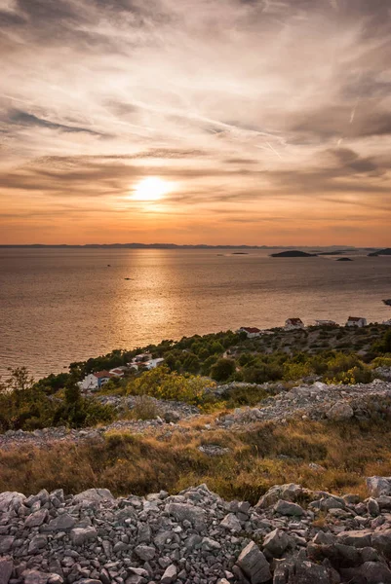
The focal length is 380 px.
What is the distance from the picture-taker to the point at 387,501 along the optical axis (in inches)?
296

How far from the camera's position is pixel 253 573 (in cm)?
585

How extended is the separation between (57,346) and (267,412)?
208ft

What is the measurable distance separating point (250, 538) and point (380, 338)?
53.0 m

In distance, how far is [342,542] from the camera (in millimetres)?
6246

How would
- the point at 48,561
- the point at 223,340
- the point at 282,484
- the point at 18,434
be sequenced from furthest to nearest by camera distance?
1. the point at 223,340
2. the point at 18,434
3. the point at 282,484
4. the point at 48,561

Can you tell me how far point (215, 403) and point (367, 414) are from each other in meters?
10.2

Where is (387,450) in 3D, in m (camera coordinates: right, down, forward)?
(6.43, 5.31, 12.59)

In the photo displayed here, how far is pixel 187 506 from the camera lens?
7383 mm

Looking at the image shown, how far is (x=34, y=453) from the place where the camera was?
1249 centimetres

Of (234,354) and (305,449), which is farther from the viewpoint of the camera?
(234,354)

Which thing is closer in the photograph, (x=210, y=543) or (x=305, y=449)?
(x=210, y=543)

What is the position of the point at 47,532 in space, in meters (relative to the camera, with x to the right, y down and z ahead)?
(-2.61, 4.25, 6.62)

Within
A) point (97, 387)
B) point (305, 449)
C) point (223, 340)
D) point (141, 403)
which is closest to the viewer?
point (305, 449)

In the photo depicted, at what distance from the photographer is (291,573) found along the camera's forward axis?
5656 millimetres

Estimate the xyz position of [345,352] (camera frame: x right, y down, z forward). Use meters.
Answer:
(18.54, 7.52, 46.41)

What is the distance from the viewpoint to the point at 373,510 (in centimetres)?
734

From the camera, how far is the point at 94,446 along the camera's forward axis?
41.6 feet

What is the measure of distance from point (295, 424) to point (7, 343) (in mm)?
71273

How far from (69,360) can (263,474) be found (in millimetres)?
60925

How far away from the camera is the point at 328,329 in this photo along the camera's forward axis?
66375 millimetres

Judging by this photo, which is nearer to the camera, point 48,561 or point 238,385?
point 48,561

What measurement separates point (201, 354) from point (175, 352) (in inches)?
261
